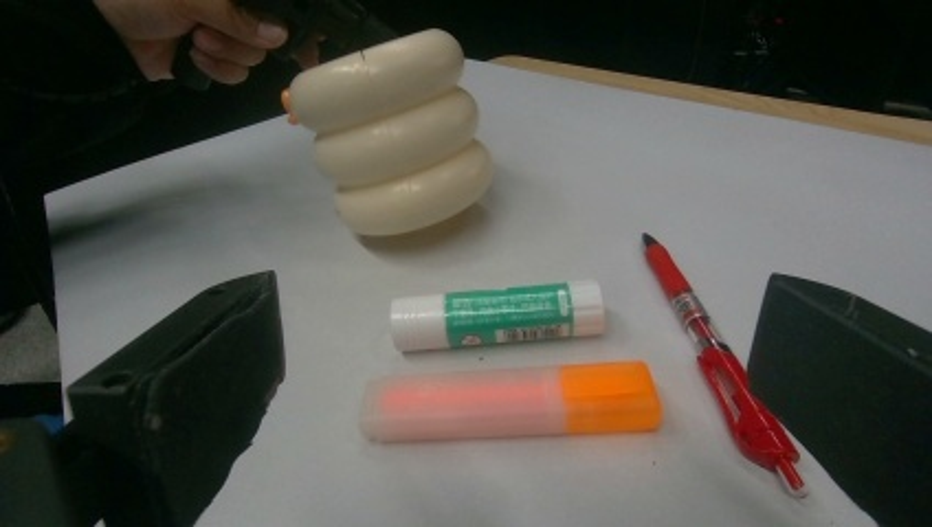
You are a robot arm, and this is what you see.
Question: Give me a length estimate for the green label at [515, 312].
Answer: roughly 5.5cm

